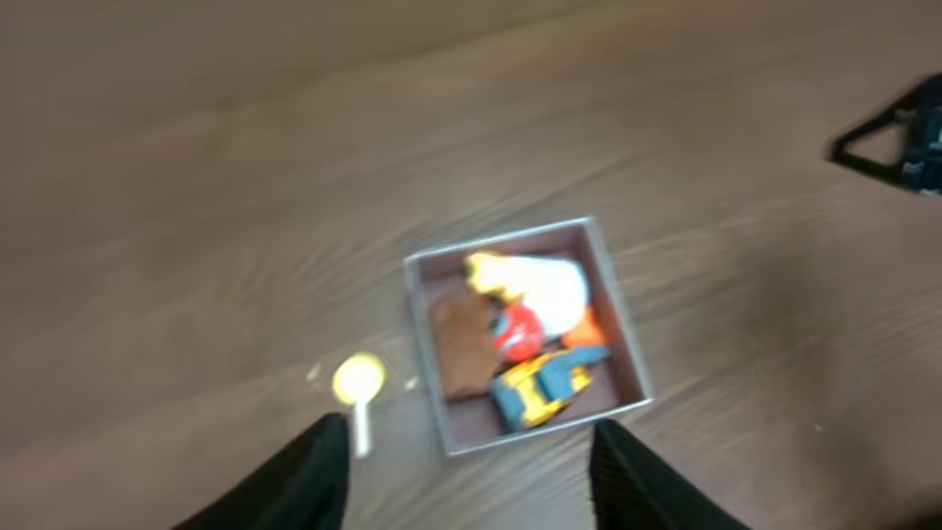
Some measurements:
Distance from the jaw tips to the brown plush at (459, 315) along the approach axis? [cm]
32.3 cm
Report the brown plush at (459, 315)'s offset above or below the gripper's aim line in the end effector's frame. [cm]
down: 17.4 cm
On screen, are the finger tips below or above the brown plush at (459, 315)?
below
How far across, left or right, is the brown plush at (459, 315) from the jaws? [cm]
left: 1.4 cm
